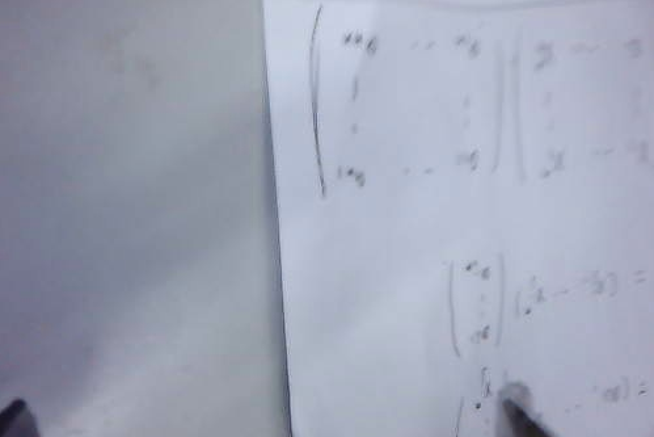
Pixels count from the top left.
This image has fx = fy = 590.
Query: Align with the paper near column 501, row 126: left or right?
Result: right
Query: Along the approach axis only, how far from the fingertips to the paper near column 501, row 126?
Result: approx. 10.9 cm
